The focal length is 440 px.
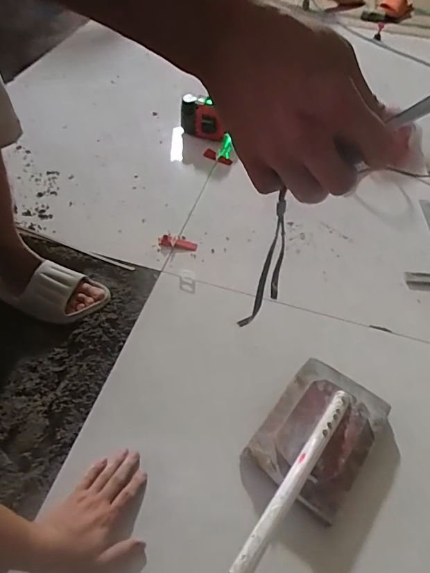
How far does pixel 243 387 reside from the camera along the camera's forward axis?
731 millimetres

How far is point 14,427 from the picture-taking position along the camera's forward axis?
726 mm

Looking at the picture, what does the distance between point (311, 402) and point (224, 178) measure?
655 mm

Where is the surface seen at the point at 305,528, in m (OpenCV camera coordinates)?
(0.131, 0.349, 0.638)

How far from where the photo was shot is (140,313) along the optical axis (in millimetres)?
863

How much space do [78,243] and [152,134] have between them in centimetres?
39.9

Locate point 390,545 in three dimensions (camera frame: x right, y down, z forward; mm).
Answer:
(282, 417, 711)

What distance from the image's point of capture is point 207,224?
1.031 meters

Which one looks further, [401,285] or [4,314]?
[401,285]

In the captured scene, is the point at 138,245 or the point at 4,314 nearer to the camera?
the point at 4,314

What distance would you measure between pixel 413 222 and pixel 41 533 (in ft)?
3.324

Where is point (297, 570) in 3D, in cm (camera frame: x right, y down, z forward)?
(11.2, 38.7, 60.1)

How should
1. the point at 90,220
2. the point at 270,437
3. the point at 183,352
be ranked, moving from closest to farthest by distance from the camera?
the point at 270,437
the point at 183,352
the point at 90,220

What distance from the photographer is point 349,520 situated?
641 mm

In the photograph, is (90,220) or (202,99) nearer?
(90,220)

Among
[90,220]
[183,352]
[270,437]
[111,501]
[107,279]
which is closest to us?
[111,501]

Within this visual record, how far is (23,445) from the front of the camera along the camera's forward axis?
70.6 cm

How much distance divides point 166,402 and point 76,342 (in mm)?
201

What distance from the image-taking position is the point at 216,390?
73.9 cm

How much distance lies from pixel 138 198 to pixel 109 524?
2.360 feet

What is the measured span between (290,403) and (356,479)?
0.145 metres

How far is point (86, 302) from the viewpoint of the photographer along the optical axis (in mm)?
851

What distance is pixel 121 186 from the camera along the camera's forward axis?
1094mm
